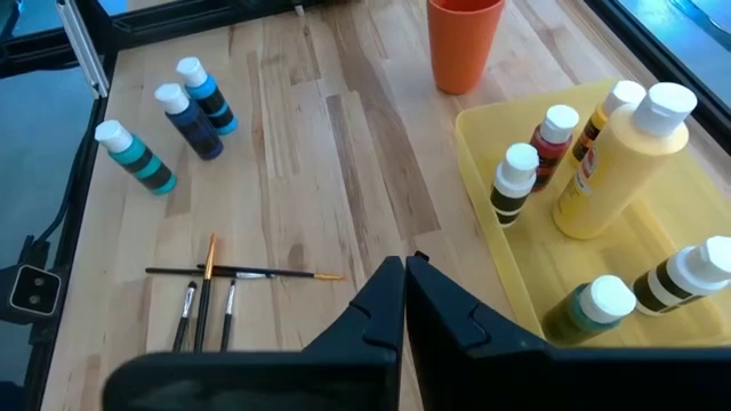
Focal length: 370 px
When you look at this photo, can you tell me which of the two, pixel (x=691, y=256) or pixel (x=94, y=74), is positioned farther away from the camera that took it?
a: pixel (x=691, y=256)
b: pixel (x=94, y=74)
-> b
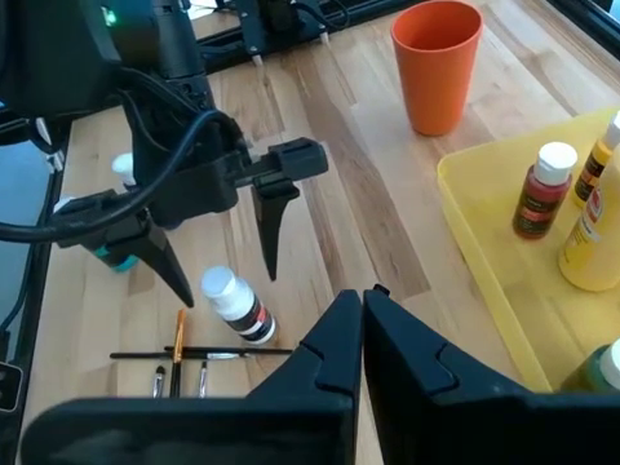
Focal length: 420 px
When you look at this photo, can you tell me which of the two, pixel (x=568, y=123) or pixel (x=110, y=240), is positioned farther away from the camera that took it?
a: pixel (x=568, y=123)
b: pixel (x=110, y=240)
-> a
